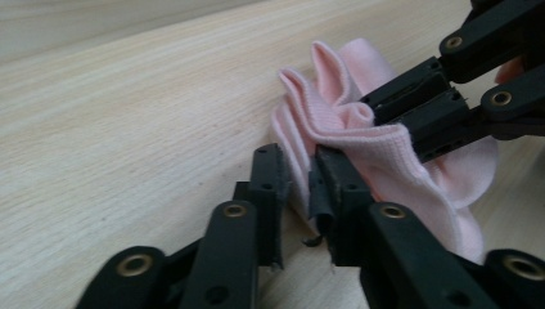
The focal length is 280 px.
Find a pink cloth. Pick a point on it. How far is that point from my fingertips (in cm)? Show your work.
Where the fingertips would meet: at (296, 173), depth ≈ 11.4 cm
Pink cloth: at (320, 116), depth ≈ 10.0 cm
Ahead = object depth − fingertip depth = 10.0 − 11.4 = -1.4 cm
Right of the fingertips ≈ 0.8 cm
Down from the fingertips ≈ -2.1 cm
Straight-line distance = √(ahead² + right² + down²) = √((-1.4)² + 0.8² + (-2.1)²) = 2.6 cm
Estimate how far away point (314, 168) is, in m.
0.090
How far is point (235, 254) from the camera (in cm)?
5.1
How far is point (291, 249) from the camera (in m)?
0.103
